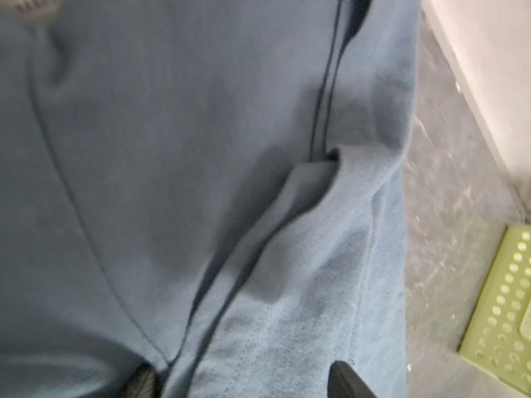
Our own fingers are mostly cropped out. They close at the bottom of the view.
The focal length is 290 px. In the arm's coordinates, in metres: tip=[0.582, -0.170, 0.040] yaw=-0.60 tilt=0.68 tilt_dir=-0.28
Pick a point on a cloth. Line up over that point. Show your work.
Cloth: at (120, 183)
Going straight down, the gripper lands at: (217, 360)
Gap right in the picture ≈ -0.025 m
Gap up in the picture ≈ 0.063 m
Picture right, in the arm's axes = (cos(yaw), sin(yaw)) = (cos(-0.60), sin(-0.60)) = (0.825, -0.565)
Picture up, in the arm's axes = (-sin(yaw), cos(yaw)) = (0.565, 0.825)
Move = gap right × picture right + gap up × picture up = -0.025 × (0.825, -0.565) + 0.063 × (0.565, 0.825) = (0.015, 0.066) m
New position = tip + move = (0.582, -0.170) + (0.015, 0.066) = (0.597, -0.104) m
Length of the move = √(0.015² + 0.066²) = 0.068 m
Already lined up (within 0.02 m)? 0.068 ≥ 0.02, so no
